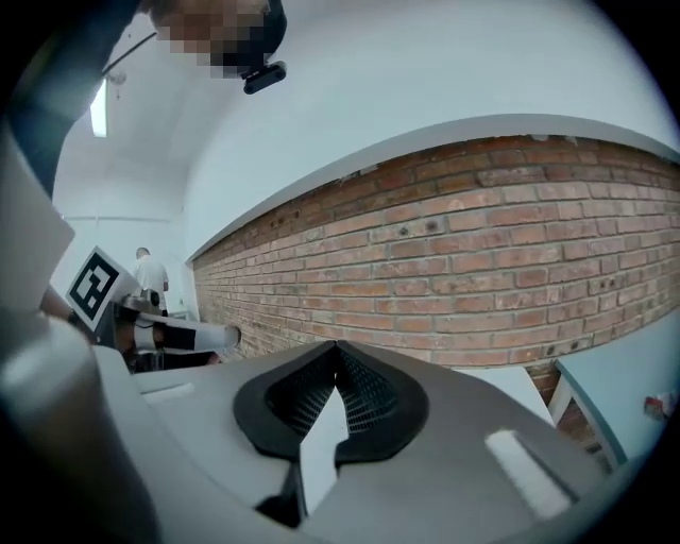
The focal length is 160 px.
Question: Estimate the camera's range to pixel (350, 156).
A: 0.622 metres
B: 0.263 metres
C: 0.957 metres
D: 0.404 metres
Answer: D

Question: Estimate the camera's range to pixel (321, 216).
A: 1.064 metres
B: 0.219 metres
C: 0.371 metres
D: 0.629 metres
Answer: D

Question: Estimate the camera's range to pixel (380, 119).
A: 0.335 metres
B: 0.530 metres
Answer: A

